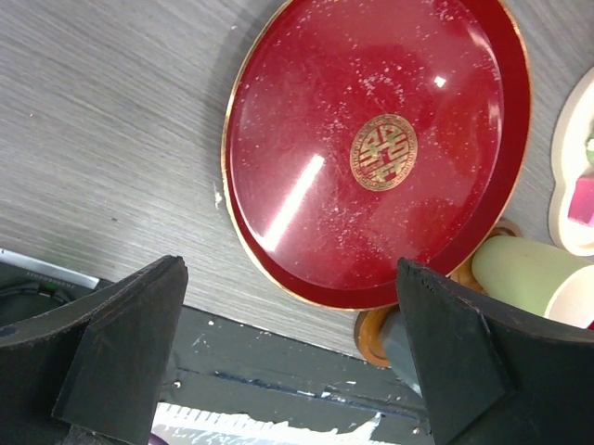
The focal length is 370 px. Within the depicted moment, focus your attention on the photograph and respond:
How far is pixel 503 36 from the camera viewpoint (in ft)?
1.037

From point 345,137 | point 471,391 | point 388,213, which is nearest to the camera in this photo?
point 471,391

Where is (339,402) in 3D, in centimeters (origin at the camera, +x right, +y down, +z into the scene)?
(4.9, 21.3, 43.2)

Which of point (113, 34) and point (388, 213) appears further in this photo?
point (388, 213)

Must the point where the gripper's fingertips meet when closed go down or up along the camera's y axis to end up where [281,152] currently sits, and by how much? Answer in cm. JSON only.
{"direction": "up", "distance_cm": 7.7}

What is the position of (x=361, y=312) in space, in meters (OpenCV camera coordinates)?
(0.069, 0.096, 0.395)

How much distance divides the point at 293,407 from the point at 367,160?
0.928ft

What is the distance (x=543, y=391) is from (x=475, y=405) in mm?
27

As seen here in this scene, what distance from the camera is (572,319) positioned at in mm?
361

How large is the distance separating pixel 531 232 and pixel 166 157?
431 mm

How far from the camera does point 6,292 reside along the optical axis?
10.12 inches

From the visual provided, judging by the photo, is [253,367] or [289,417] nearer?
[253,367]

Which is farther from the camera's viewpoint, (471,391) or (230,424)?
(230,424)

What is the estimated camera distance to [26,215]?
255mm

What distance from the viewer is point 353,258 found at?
36.1 cm

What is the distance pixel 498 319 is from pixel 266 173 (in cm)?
23.7

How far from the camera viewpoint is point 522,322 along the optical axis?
0.276ft

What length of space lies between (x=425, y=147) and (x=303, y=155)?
0.407 ft

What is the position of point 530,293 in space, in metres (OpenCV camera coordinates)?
(0.218, 0.065, 0.338)

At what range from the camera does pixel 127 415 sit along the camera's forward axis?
0.325ft

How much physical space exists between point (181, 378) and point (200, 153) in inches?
8.38

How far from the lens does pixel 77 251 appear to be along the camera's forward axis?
275mm

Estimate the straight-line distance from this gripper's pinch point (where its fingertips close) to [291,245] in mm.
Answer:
183

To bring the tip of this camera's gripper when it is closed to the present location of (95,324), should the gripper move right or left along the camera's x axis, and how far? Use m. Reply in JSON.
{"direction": "left", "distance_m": 0.043}

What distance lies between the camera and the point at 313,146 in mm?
306

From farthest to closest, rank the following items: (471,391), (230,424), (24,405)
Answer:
(230,424)
(471,391)
(24,405)

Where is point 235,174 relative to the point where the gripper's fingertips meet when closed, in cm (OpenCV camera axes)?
(-4.6, -5.8, 14.1)
